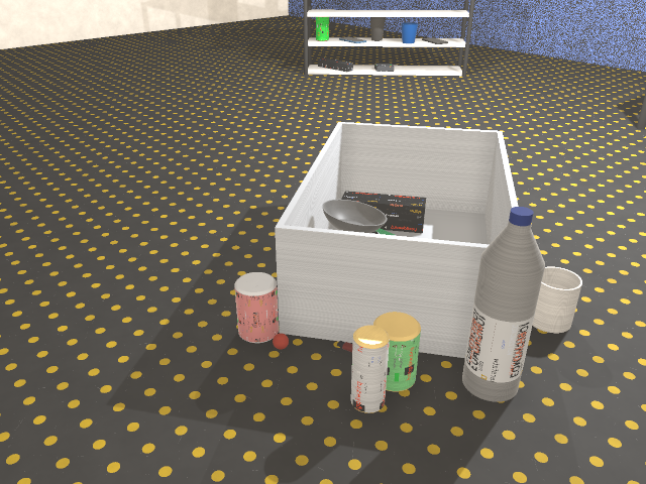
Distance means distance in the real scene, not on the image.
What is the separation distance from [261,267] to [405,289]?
40.7 centimetres

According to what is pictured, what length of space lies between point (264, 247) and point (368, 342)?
1.868 ft

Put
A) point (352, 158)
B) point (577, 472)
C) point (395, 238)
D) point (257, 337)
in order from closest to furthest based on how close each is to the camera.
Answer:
point (577, 472) < point (395, 238) < point (257, 337) < point (352, 158)

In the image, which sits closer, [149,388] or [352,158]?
[149,388]

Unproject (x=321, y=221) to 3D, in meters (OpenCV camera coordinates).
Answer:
(-0.004, -0.047, 1.305)

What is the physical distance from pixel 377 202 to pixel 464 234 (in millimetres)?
226

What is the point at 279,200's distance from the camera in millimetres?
1575

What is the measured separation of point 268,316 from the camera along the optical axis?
101.0cm

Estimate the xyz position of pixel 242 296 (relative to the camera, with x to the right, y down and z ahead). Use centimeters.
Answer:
(-13.9, 9.5, 98.6)

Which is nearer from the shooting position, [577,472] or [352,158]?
[577,472]

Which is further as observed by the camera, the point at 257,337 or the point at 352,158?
the point at 352,158

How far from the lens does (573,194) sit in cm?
161.2

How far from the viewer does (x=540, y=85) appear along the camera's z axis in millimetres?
2698

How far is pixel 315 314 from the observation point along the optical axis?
40.20 inches

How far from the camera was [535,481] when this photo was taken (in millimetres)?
781

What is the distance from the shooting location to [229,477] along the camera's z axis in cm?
78.0

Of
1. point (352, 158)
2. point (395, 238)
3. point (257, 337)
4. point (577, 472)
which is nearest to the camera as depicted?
point (577, 472)

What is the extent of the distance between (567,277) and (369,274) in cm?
39.6

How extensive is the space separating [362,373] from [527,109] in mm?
1836

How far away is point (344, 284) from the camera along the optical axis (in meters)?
0.98

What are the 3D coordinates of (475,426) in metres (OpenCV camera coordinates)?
(0.228, 0.275, 0.866)

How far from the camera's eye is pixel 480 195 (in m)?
1.47

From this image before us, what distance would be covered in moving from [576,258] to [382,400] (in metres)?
0.67
